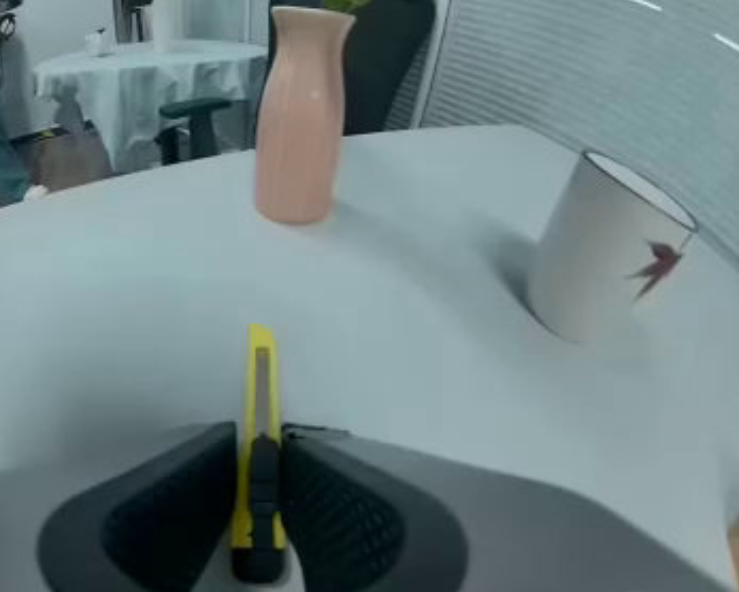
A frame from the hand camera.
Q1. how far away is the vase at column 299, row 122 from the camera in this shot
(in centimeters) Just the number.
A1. 16.8

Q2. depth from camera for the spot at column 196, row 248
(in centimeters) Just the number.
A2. 17.3

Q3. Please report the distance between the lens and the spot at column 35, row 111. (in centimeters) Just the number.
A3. 133.9

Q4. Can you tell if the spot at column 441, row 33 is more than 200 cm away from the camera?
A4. no

